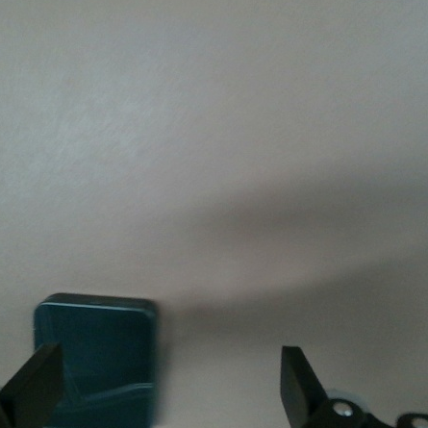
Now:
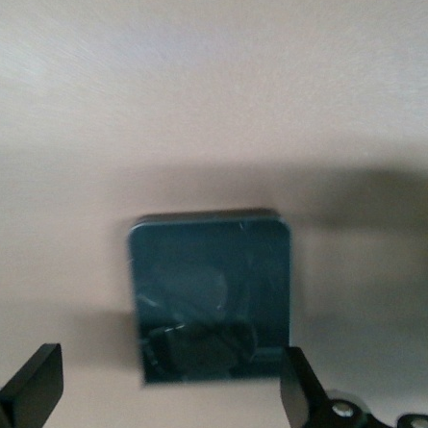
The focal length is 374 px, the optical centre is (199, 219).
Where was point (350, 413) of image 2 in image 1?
on the gripper
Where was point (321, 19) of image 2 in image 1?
out of view
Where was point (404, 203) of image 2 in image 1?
out of view
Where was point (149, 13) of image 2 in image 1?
out of view
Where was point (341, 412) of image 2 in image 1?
on the gripper
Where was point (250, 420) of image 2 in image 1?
out of view
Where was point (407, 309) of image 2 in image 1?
out of view
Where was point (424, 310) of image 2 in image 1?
out of view
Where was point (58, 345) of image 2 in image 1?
on the gripper
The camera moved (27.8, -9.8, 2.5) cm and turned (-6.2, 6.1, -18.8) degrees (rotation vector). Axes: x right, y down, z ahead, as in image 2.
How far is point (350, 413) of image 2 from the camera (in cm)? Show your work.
Match in image 1: it moves with the camera, so can't triangulate
Depth ≈ 10.1 cm
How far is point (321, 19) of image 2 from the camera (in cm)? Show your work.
Match in image 1: out of view, so can't triangulate
Depth ≈ 15.9 cm
